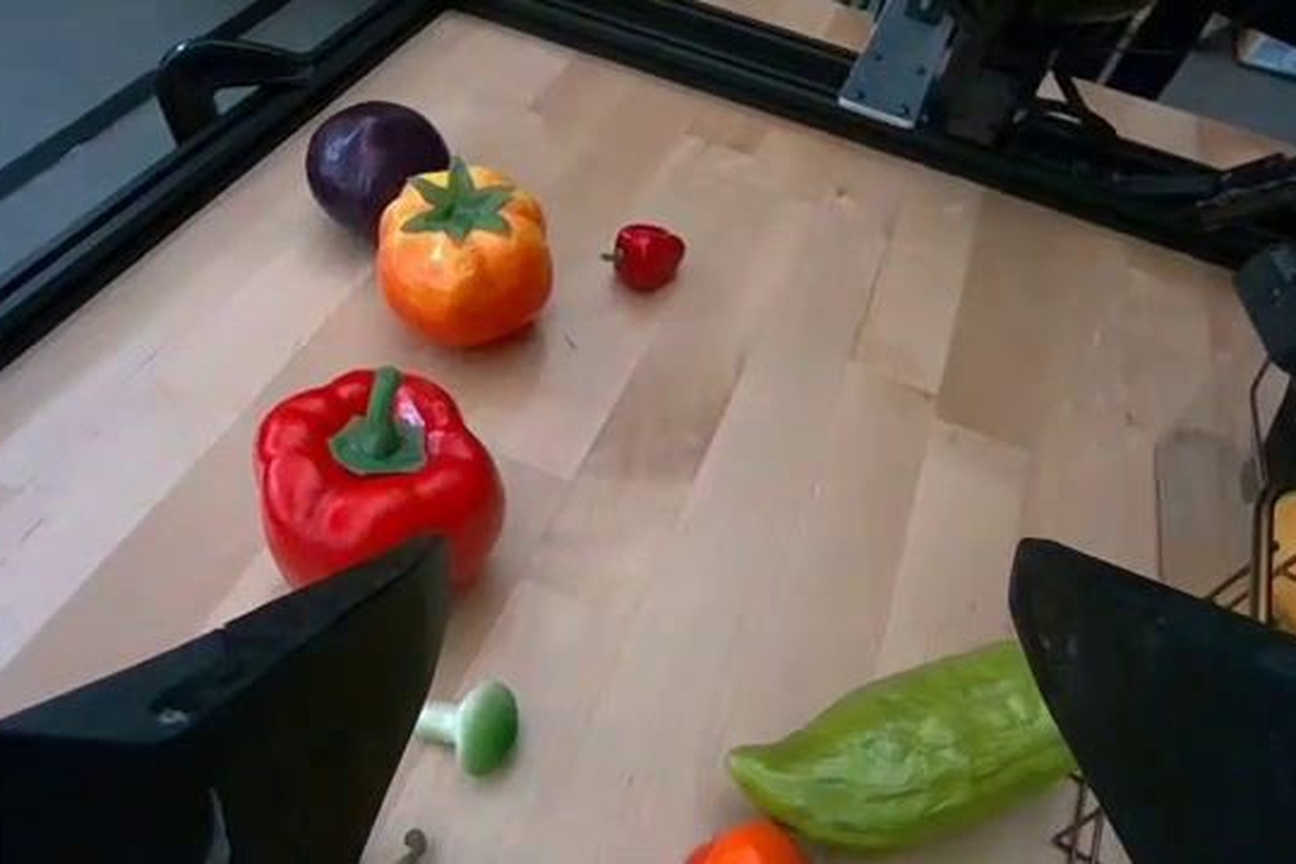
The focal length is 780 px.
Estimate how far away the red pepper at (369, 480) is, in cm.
22.9
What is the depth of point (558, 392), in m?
0.351
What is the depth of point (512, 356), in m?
0.360
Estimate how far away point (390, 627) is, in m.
0.088
